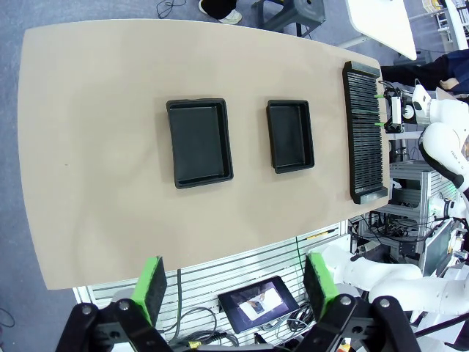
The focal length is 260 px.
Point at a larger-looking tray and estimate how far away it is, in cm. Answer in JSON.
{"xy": [198, 143], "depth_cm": 60.1}
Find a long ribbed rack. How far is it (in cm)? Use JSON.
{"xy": [366, 132], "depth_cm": 83.8}
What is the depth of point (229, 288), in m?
0.829
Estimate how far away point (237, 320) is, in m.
0.744
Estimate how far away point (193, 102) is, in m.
0.561
